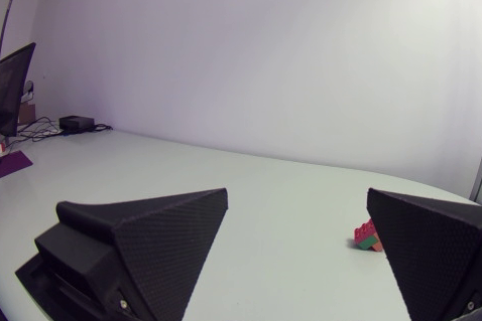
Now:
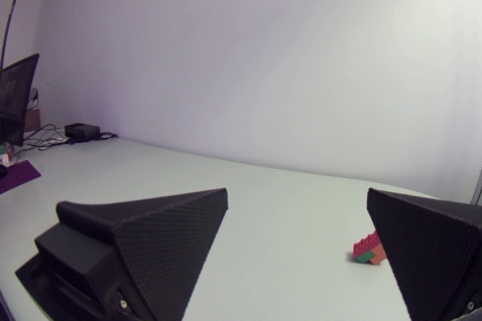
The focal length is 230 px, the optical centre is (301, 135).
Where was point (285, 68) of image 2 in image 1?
[282, 57]
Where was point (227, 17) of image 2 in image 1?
[224, 7]
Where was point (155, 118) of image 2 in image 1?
[150, 109]
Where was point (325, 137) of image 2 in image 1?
[322, 126]
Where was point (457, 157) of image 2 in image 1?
[456, 148]
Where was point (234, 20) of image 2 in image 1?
[231, 10]
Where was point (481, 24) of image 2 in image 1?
[478, 16]
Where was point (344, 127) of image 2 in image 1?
[341, 116]
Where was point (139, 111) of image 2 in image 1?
[134, 102]
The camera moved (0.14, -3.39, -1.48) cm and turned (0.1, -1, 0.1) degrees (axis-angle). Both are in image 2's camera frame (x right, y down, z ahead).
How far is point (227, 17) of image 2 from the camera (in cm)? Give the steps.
In image 1: (224, 7)
Lens distortion: too large to triangulate
Depth by eye: about 73.7 cm
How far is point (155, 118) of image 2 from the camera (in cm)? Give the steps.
In image 1: (150, 109)
Lens distortion: too large to triangulate
Depth by eye: about 84.4 cm
